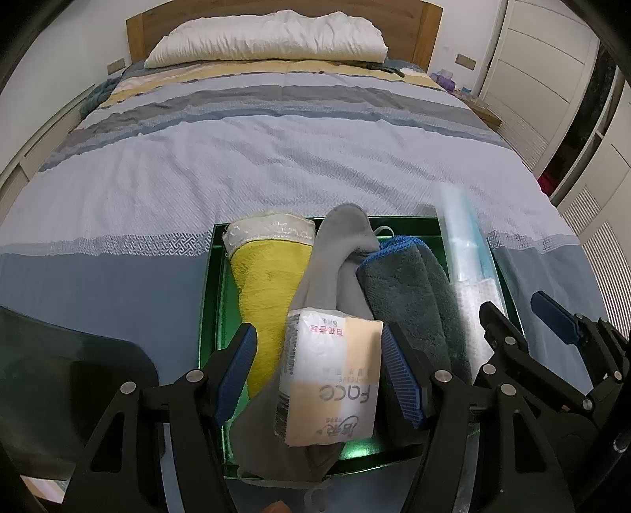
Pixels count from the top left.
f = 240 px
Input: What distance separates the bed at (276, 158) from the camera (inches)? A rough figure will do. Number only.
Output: 13
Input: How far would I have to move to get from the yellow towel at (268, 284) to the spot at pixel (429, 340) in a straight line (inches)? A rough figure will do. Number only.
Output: 5
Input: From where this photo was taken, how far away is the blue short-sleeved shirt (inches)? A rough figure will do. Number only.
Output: no blue short-sleeved shirt visible
